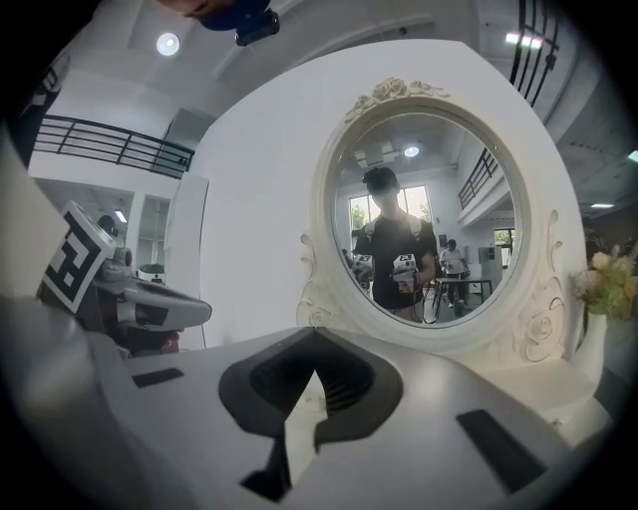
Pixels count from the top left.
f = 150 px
Quick one: depth of the surface at (x=389, y=166) (cm)? Reply in plain English.
Answer:
Relative to the camera, the surface at (x=389, y=166) sits at a depth of 32.6 centimeters.
Of the surface at (x=374, y=337) and the surface at (x=190, y=265), which sits deeper in the scene? Reply in plain English.
Answer:
Of the surface at (x=374, y=337) and the surface at (x=190, y=265), the camera is farther from the surface at (x=190, y=265).
i need the depth for the surface at (x=190, y=232)
Report lengths in cm. Reply in plain English.
Answer:
The depth at the surface at (x=190, y=232) is 102.1 centimeters.
distance from camera to the surface at (x=378, y=239) (cm)? Reply in plain English.
Answer:
The z-distance from the camera to the surface at (x=378, y=239) is 33.1 centimeters.
